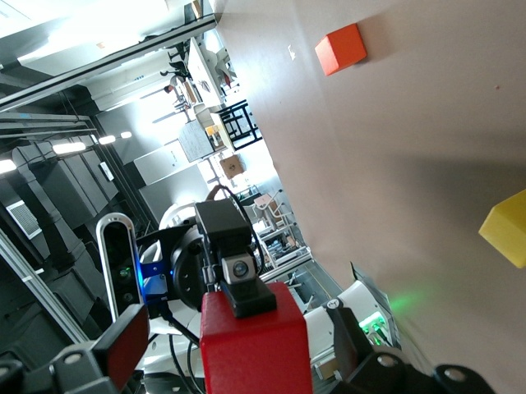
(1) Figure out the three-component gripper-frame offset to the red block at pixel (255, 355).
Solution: 0.6 centimetres right, 2.2 centimetres down, 0.2 centimetres back.
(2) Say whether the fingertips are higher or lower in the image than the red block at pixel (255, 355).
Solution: Higher.
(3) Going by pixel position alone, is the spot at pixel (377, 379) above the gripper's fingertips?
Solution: No.
